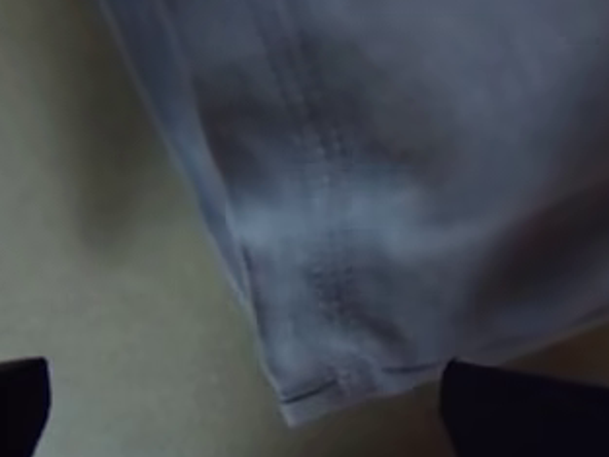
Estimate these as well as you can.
Prompt: What is the true 3D distance from the shirt at <329, 316> to pixel <471, 312>?
Response: 3 centimeters

Prompt: Taking 6.2 centimeters as the threshold, is pixel <471, 312> beyond it from the camera? Answer yes or no.
Response: Yes

Prompt: which of pixel <477, 135> and pixel <432, 312> does the camera see from farther away
Response: Pixel <432, 312>

Prompt: What distance separates pixel <269, 10> from the camera?
Response: 10 centimeters

Prompt: Between pixel <543, 224> and pixel <481, 415>, which is at greater depth?
Response: Pixel <543, 224>

